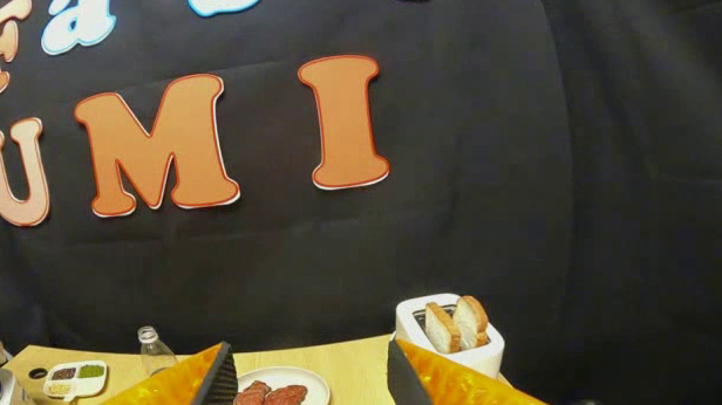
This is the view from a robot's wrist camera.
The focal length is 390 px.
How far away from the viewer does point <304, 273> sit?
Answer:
31.9 inches.
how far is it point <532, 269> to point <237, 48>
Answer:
Around 36.2 inches, point to point.
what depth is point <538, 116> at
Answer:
32.3 inches or so.
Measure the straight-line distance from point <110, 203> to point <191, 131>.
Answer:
approx 10.8 inches
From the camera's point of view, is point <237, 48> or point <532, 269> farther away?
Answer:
The more distant is point <532, 269>.
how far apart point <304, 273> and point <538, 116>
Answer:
Straight line: 27.1 inches.
